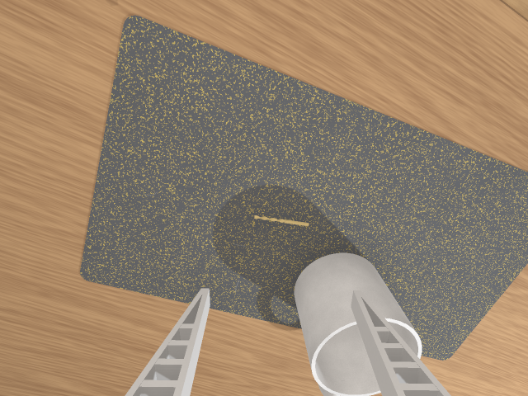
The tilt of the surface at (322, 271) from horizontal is 90 deg.
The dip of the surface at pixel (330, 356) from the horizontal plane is 90 deg.
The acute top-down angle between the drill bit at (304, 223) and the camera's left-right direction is 11 deg.
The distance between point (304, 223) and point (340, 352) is 13 centimetres.
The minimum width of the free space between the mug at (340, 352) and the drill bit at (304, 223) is 4 centimetres.
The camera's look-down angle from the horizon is 65 deg.
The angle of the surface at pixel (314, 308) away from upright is 0 deg.
